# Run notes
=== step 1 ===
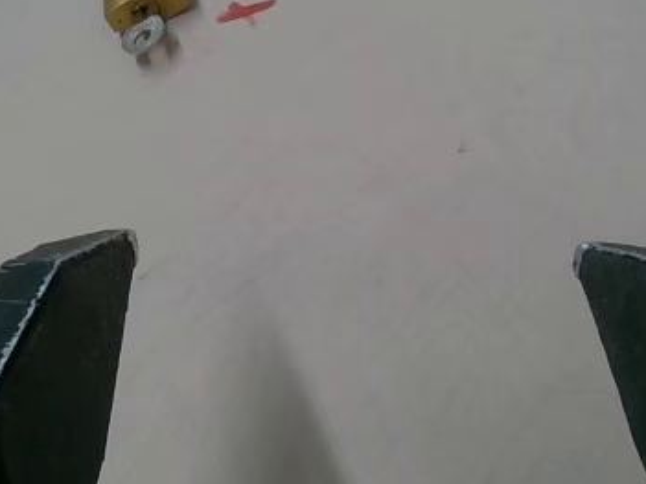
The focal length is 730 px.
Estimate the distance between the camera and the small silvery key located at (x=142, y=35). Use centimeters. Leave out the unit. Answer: 20.6
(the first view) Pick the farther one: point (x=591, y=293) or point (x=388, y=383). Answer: point (x=388, y=383)
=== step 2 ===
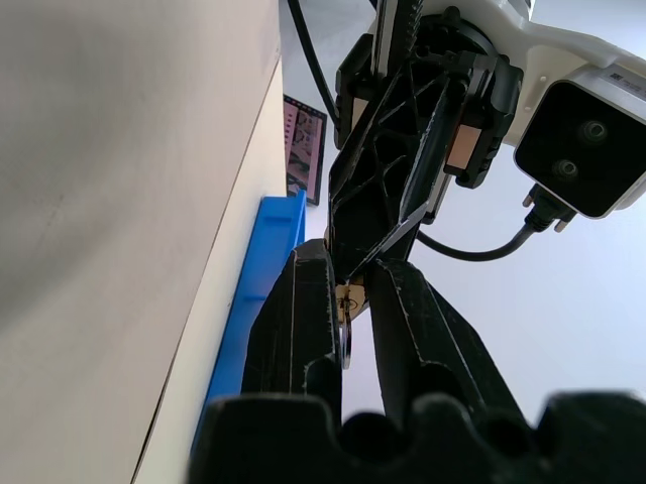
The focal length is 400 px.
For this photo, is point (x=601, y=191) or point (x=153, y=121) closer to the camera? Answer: point (x=601, y=191)
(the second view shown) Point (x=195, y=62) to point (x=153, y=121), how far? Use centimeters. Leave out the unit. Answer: 8.1
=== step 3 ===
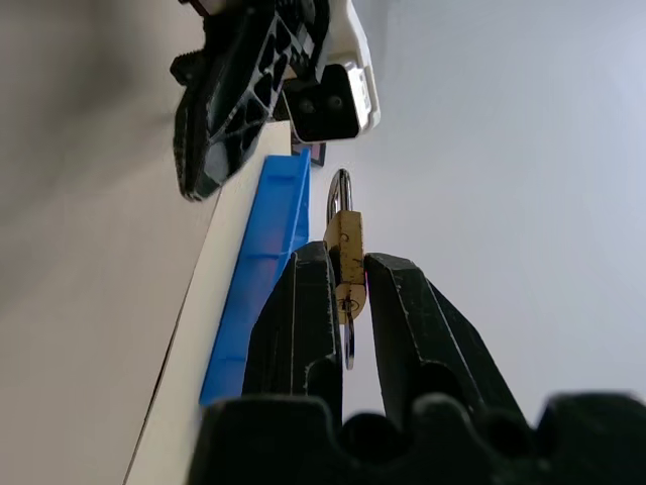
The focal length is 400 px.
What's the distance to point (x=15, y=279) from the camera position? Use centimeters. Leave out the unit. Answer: 15.3
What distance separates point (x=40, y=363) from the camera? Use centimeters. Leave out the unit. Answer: 17.1
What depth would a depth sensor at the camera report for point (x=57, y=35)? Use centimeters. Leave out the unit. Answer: 16.5
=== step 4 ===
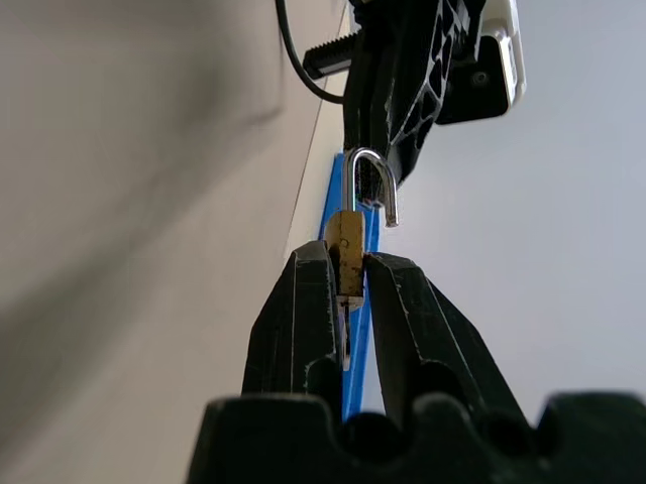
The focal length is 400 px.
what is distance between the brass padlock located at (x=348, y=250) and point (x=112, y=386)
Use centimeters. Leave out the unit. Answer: 10.9
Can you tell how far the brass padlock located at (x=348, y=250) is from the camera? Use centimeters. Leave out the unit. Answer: 10.1
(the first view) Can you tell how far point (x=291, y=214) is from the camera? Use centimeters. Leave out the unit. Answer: 16.7
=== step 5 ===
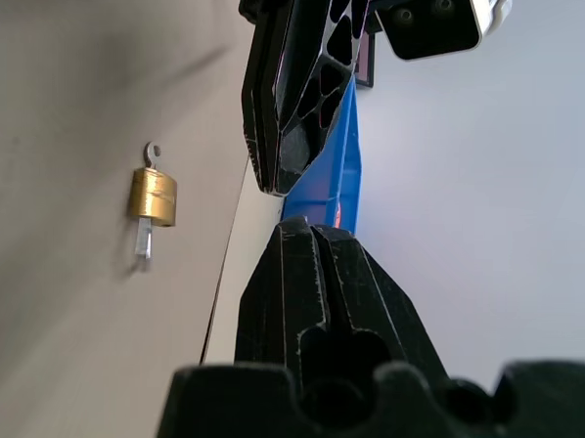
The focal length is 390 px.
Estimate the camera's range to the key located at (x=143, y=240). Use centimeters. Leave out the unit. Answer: 20.2
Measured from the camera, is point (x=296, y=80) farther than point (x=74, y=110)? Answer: no
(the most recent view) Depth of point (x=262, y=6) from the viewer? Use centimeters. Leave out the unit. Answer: 11.8
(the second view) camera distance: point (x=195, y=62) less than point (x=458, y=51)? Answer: no
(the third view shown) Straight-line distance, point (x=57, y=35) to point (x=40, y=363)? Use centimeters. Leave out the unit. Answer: 13.9
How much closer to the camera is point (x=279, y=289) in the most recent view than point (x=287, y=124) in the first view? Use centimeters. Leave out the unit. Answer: 11.3
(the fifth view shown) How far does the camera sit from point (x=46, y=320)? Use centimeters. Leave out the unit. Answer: 14.8
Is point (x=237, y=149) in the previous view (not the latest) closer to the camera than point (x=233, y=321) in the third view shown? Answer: yes
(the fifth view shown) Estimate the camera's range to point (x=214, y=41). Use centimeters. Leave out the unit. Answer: 28.5
